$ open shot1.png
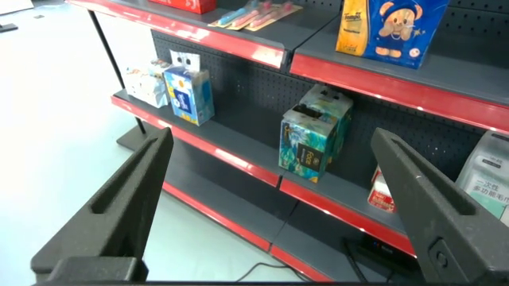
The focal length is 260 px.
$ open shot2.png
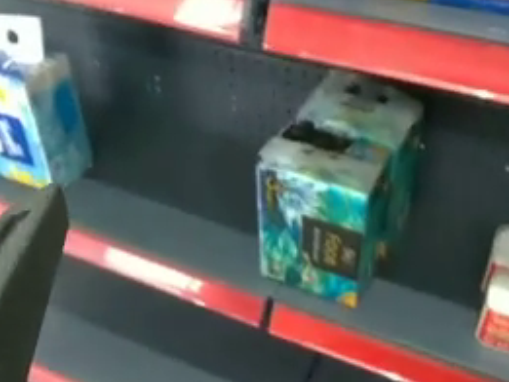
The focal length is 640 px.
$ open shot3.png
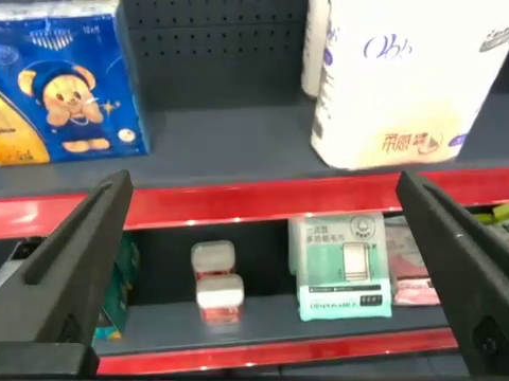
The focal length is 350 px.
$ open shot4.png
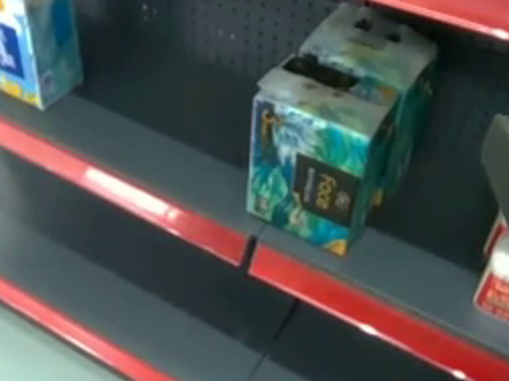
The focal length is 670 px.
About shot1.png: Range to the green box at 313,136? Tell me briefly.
The camera is 26.3 inches from the green box at 313,136.
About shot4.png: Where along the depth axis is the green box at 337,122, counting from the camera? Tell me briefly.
Roughly 26.4 inches.
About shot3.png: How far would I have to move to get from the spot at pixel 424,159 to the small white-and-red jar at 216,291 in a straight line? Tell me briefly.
Somewhere around 16.0 inches.
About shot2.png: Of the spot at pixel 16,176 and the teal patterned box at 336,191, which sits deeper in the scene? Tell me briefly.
The spot at pixel 16,176, by depth.
